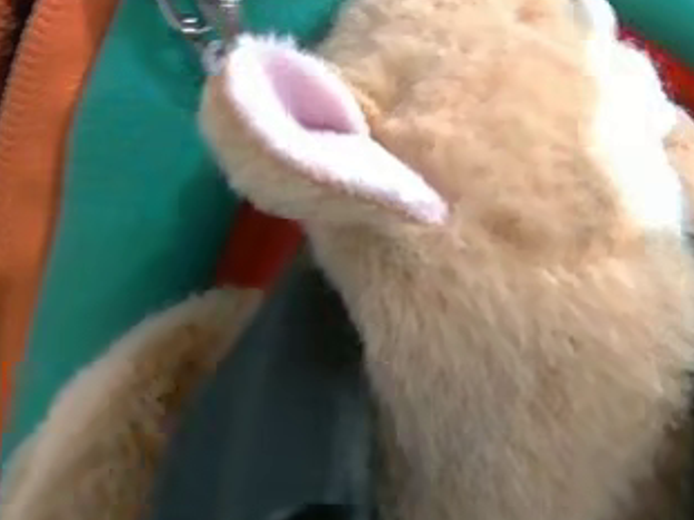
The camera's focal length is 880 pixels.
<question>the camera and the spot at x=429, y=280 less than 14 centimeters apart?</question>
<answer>Yes</answer>
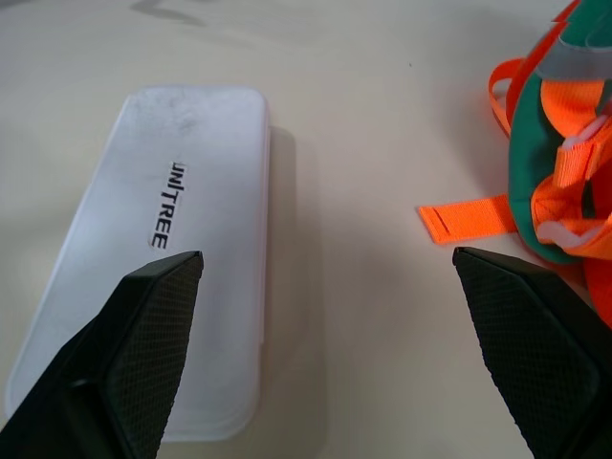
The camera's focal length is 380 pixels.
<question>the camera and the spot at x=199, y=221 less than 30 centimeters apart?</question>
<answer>Yes</answer>
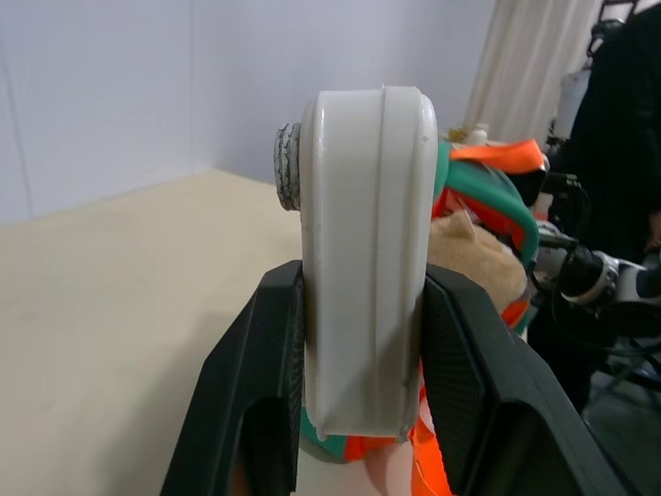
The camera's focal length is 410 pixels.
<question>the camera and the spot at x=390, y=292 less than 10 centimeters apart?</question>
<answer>Yes</answer>
